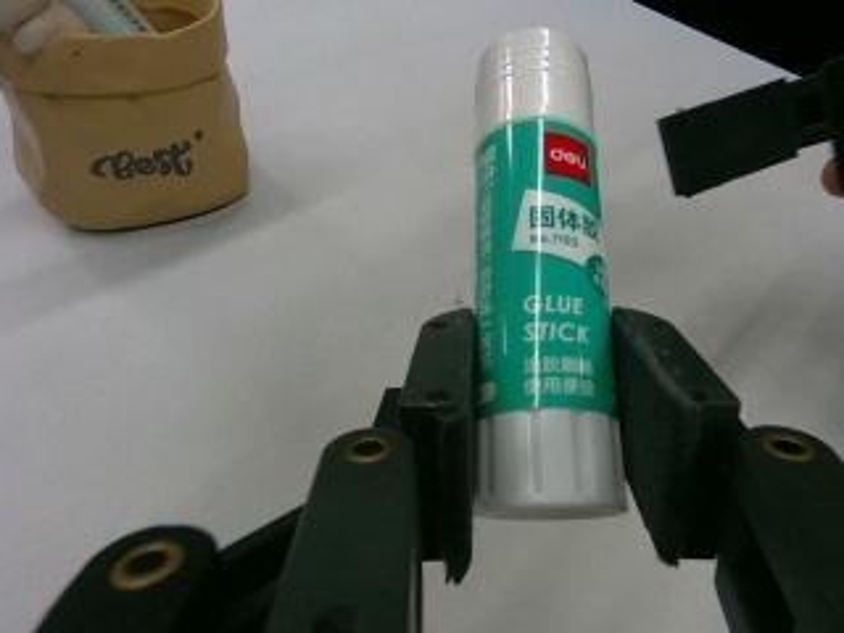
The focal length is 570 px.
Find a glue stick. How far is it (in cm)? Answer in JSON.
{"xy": [547, 436], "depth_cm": 7.4}
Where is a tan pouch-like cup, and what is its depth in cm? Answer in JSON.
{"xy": [120, 101], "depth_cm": 19.1}
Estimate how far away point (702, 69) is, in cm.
41.4
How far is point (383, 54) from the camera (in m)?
0.366
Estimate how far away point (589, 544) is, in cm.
17.0
